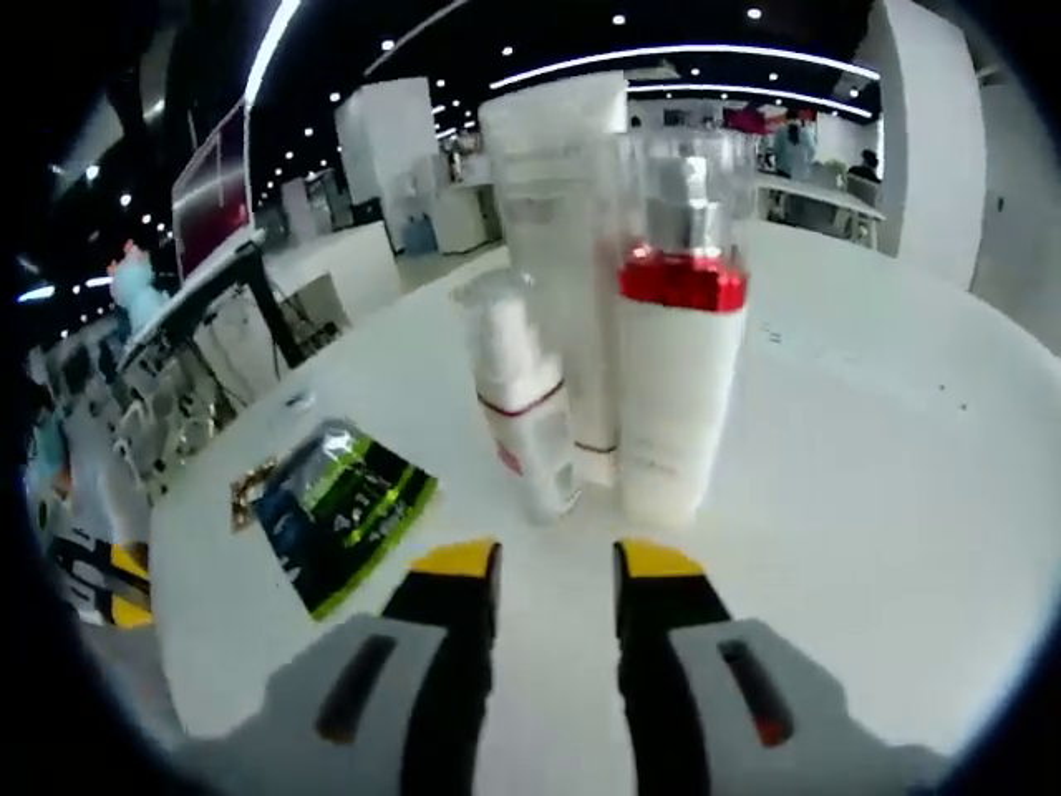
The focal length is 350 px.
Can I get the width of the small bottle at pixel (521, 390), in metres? 0.030 metres
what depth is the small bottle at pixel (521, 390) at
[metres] 0.118 metres
